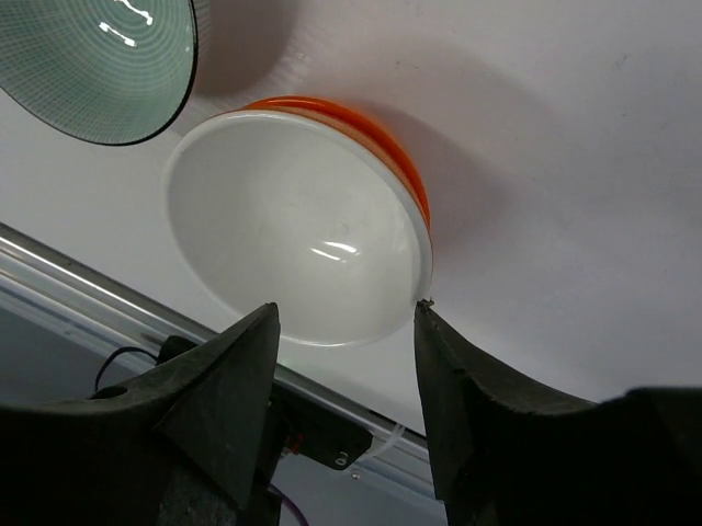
Ignoring sideways offset, the teal bowl seen at (101,68) is ahead of the fingertips along the tool axis by 124 millimeters.
Compared with the fingertips, the teal bowl seen at (101,68) sits off to the side by 123 millimeters left.
